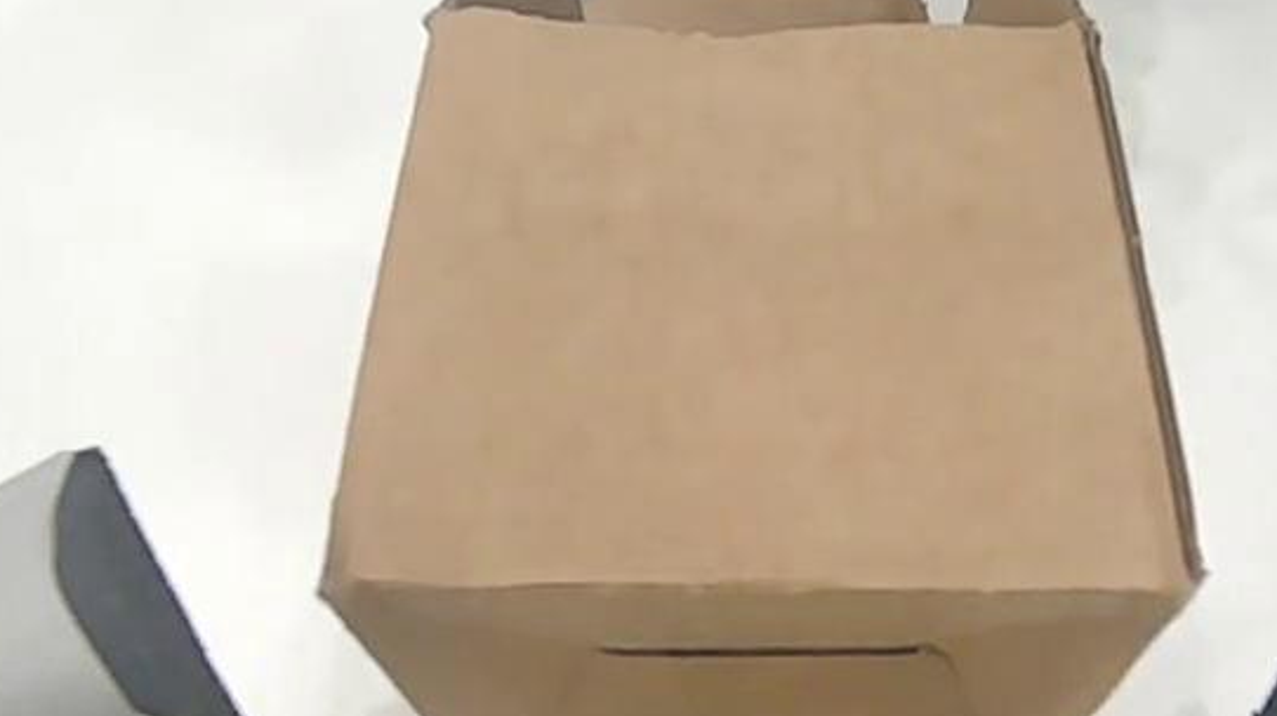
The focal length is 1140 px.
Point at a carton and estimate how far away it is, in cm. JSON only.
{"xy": [759, 406], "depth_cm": 10.9}
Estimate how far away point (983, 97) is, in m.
0.132
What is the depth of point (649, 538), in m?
0.102
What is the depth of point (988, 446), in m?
0.107
